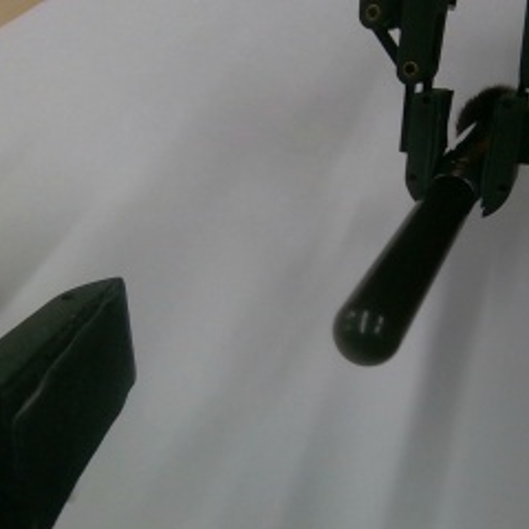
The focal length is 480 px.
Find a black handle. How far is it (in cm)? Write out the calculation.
Position in the image: (375, 316)
Edges: (382, 255), (431, 282)
Apparent size = √((431 - 382)² + (282 - 255)²) = 56 px
True size ≈ 1.4 cm
Depth = focal length × true size / apparent size = 480 × 1.4 / 56 = 12.0 cm
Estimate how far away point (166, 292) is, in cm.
23.7
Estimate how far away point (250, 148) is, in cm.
30.4
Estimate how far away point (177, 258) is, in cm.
25.0
